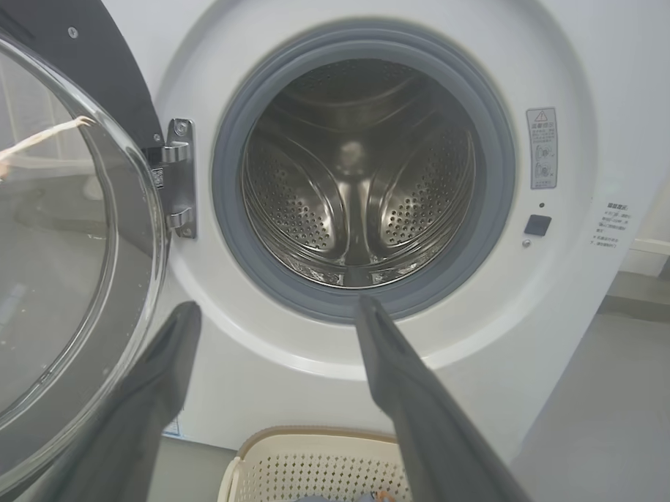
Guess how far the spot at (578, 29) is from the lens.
33.9 cm.

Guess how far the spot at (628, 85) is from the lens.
35.4 cm.

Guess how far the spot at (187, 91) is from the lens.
37.5 cm.

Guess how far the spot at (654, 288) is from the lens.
142.4 cm.

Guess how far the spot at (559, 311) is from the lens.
43.9 cm.

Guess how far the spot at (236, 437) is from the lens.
54.4 cm.

